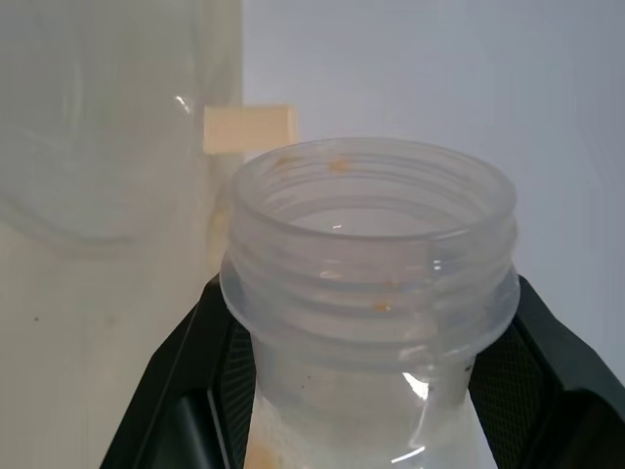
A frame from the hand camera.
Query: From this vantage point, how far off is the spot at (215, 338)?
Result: 64 mm
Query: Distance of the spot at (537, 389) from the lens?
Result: 62 mm
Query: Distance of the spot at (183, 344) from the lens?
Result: 63 mm
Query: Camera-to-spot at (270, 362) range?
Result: 69 mm
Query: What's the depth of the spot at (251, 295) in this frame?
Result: 69 mm
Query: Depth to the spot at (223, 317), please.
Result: 67 mm
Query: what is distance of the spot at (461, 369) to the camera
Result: 68 mm
